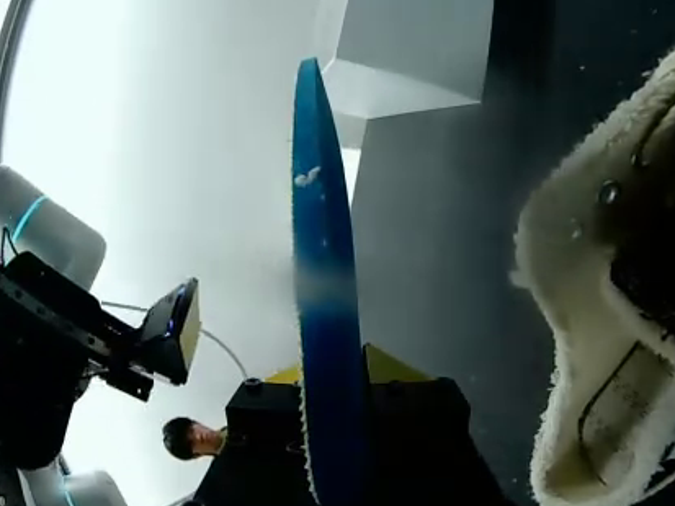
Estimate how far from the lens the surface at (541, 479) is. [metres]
About 0.117 meters.
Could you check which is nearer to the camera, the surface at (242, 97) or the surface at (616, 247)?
The surface at (616, 247) is in front.
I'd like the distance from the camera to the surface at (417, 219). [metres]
It's roughly 0.390 meters from the lens.
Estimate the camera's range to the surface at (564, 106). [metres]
Looks like 0.180 meters.
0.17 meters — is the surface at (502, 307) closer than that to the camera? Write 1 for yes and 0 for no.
0
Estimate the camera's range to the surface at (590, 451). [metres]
Its depth is about 0.122 meters.
